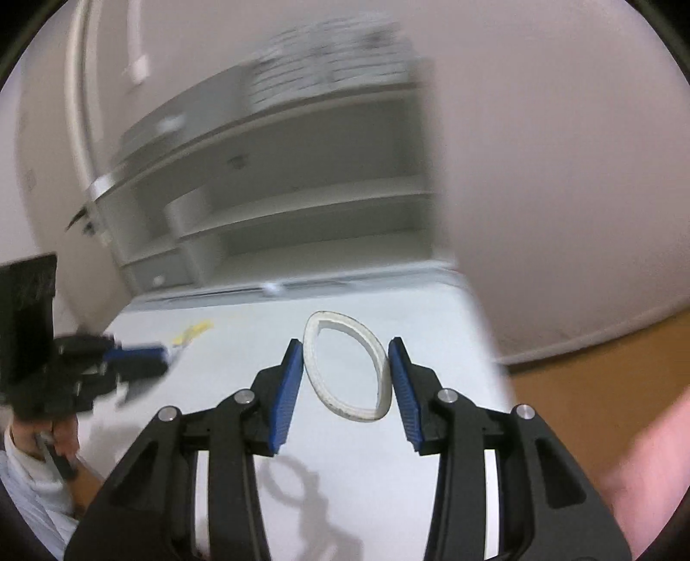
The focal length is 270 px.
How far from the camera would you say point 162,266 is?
48.6 cm

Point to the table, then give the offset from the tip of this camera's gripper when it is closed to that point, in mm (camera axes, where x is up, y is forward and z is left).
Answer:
(431, 345), offset (-31, 162, -98)

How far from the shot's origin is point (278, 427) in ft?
0.228

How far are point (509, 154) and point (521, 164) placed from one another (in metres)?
0.040

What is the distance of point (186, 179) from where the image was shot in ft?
1.628

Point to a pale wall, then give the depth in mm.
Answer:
[561, 173], 454 mm

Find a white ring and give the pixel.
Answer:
[346,366]

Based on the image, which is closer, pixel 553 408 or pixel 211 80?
pixel 211 80

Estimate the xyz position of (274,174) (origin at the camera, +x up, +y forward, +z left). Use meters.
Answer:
(0.230, 0.495, 0.147)

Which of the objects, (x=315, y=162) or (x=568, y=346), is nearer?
(x=315, y=162)

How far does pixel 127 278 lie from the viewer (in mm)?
513

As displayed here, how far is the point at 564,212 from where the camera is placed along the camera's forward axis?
1.668 feet

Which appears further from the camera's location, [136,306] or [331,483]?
[136,306]

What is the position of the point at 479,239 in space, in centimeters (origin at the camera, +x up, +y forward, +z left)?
(11.7, 58.5, -32.6)

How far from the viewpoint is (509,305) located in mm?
690

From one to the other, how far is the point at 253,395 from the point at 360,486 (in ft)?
0.565

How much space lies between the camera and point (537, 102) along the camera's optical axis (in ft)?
1.207

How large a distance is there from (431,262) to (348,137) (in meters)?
0.280

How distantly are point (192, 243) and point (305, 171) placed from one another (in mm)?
290

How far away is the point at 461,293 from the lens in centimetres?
35.4
